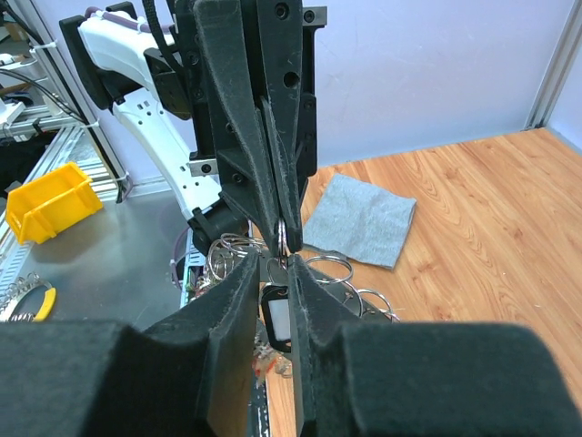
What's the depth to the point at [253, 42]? 0.171 m
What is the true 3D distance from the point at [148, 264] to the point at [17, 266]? 0.280 m
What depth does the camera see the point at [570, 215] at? 0.632 m
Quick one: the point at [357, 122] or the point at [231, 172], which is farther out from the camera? The point at [357, 122]
